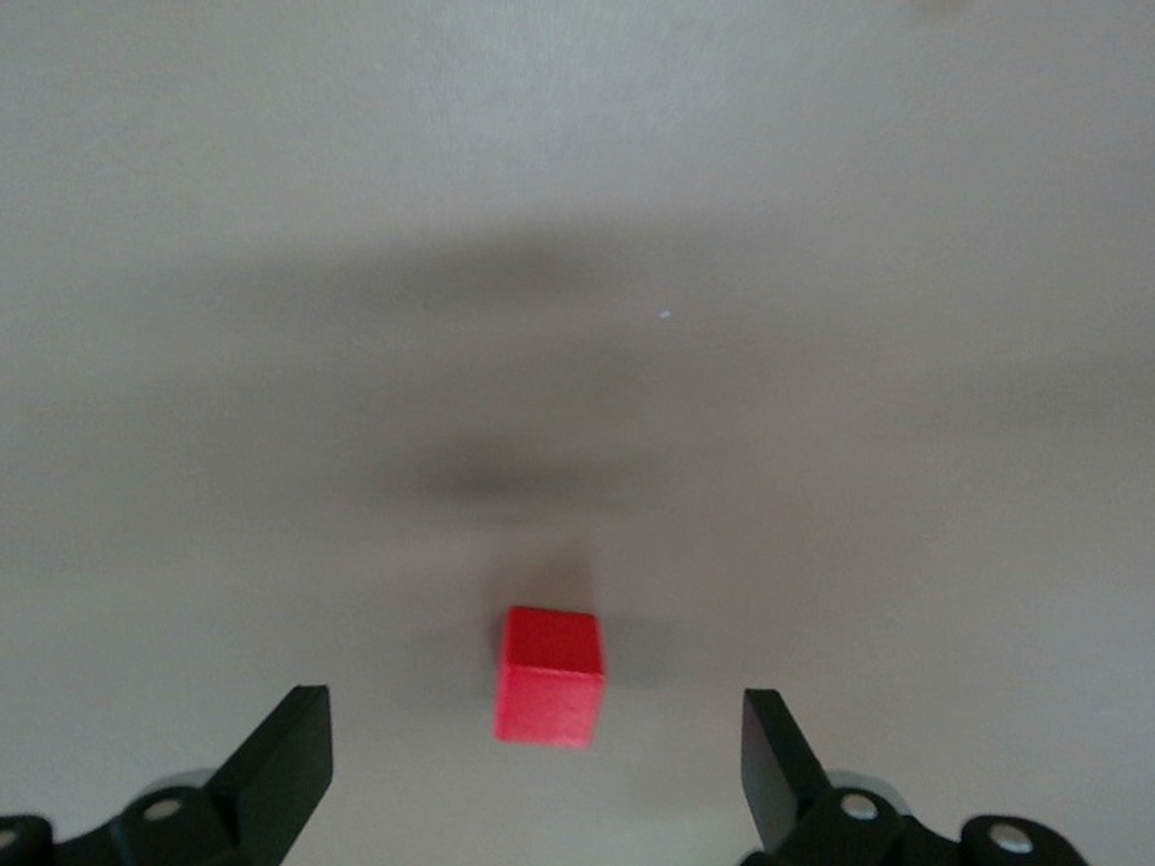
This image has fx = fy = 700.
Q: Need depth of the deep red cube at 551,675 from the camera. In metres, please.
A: around 0.329 metres
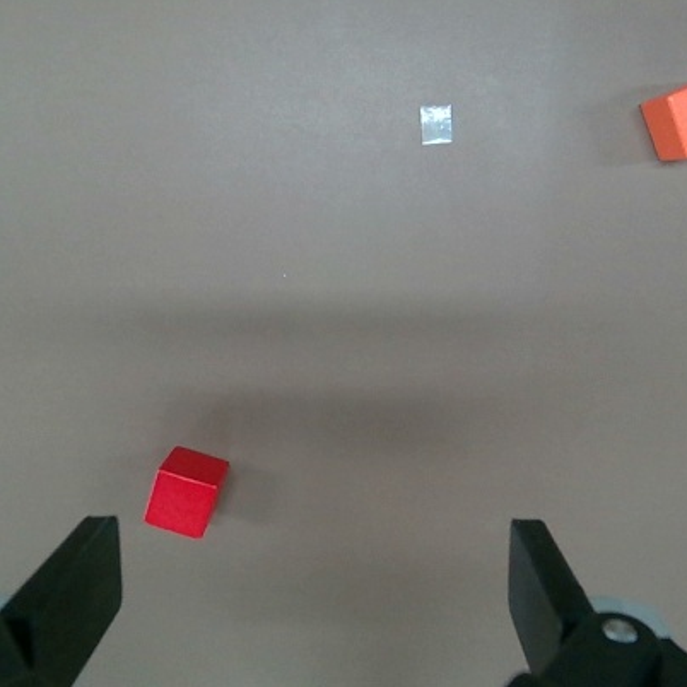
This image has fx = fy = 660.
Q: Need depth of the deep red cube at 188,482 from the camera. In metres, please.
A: around 0.510 metres
